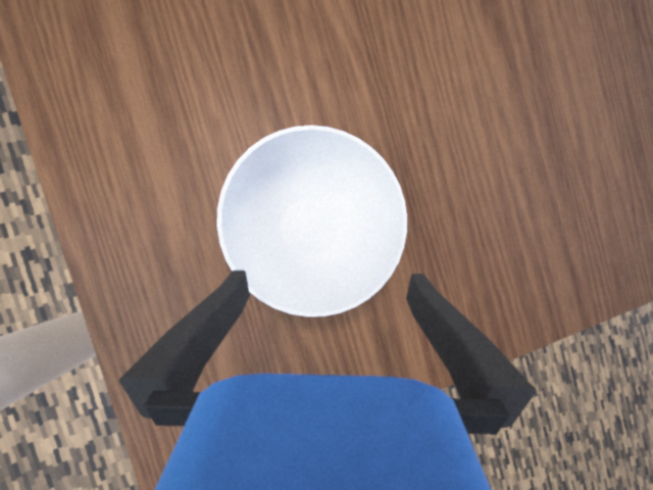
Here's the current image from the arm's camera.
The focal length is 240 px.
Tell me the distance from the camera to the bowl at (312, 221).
290 mm
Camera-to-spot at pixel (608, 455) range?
1201 mm
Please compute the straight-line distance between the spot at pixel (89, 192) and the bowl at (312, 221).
237 mm
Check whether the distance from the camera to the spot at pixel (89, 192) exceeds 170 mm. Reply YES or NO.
YES
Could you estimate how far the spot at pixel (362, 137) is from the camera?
305 mm
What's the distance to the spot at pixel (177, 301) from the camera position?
270 mm
